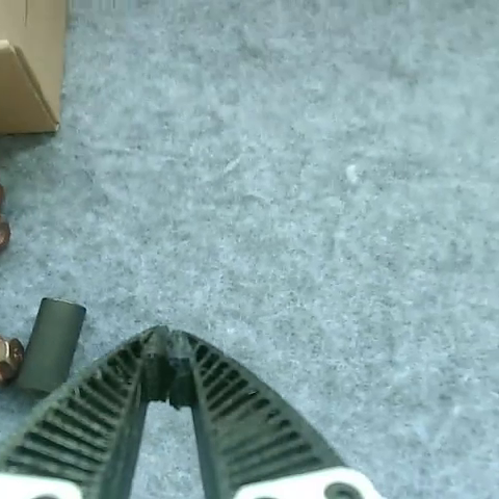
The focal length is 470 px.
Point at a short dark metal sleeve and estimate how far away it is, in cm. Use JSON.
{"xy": [55, 337], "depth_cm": 17.5}
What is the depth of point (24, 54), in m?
0.180
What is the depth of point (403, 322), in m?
0.187
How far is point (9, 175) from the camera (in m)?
0.215
